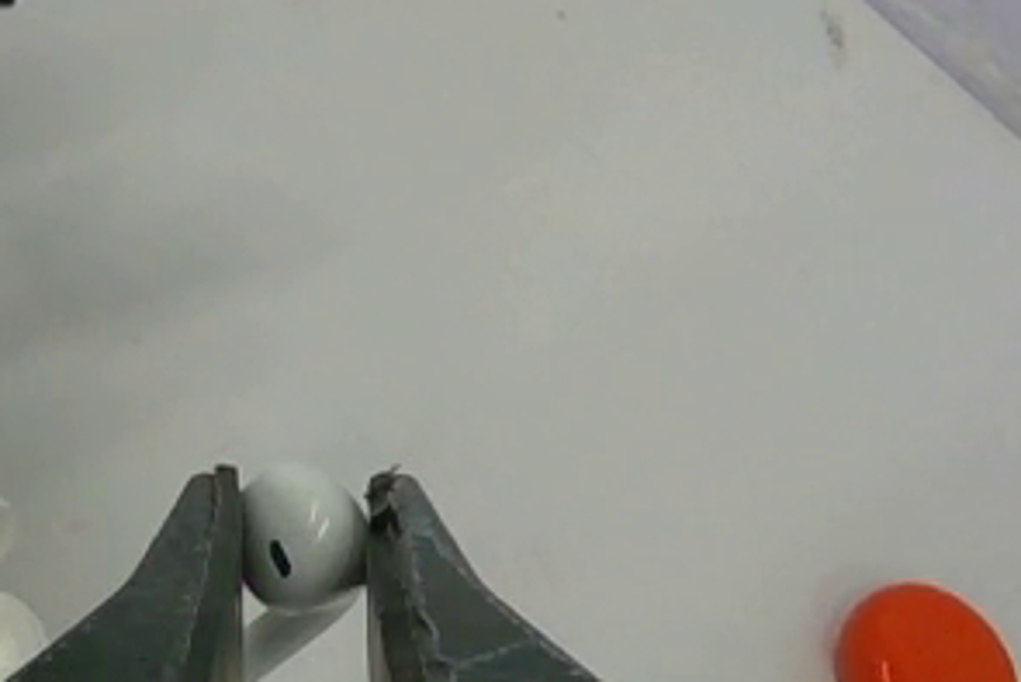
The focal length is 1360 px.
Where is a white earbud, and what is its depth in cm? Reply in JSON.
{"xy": [302, 517], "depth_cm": 14.3}
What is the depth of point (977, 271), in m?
0.483
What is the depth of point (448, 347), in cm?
39.3
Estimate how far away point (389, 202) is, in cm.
42.1
